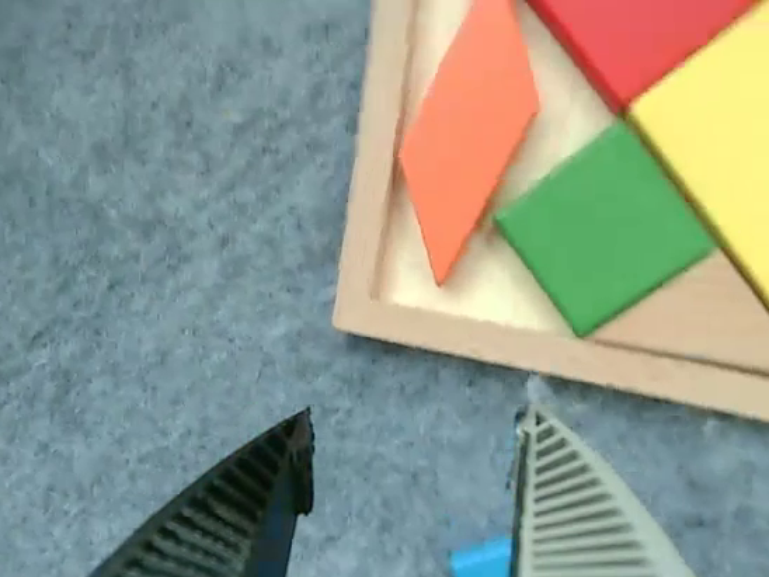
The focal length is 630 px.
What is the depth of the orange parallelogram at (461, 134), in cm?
15.1
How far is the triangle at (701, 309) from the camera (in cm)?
13.7
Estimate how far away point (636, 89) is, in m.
0.141
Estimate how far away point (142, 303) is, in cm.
19.0
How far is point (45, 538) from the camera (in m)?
0.206
